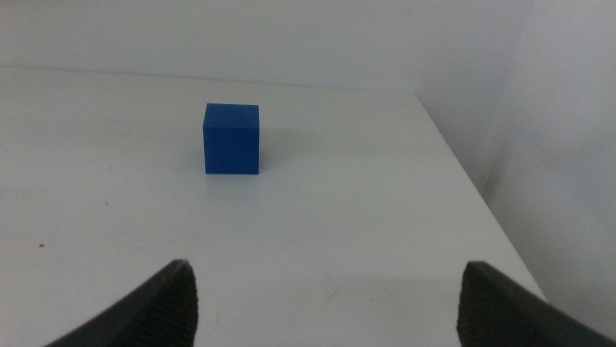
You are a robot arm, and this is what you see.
Ranking point <301, 207> and point <435, 26> by depth, the farther comes out as point <435, 26>.
Point <89, 99> lies at roughly 0.55 m from the camera.
Point <463, 240> has a depth from the camera of 0.37 m.
Point <200, 19> and point <64, 168> differ in depth, and the closer of them is point <64, 168>.
Point <354, 15> has a depth from the camera of 0.60 m.
